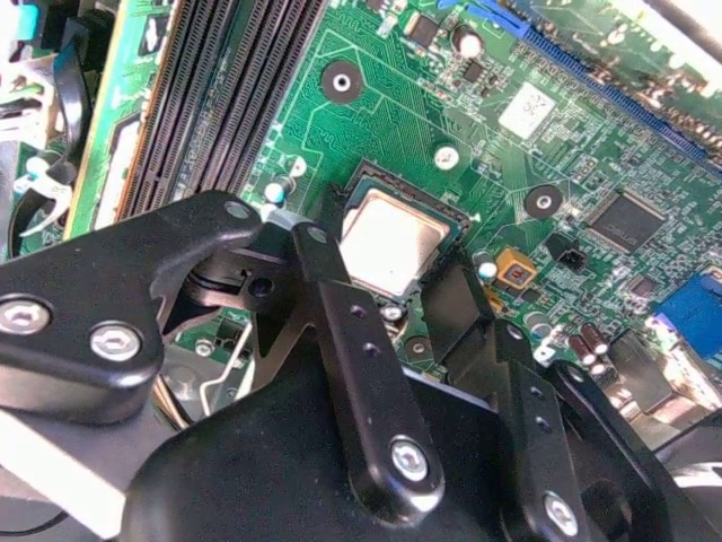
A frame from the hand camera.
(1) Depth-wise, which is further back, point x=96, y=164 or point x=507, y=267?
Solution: point x=507, y=267
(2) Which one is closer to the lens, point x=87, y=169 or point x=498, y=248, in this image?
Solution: point x=87, y=169
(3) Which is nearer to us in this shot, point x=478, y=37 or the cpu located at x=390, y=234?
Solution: point x=478, y=37
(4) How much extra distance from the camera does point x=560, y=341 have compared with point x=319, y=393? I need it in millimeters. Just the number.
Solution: 106
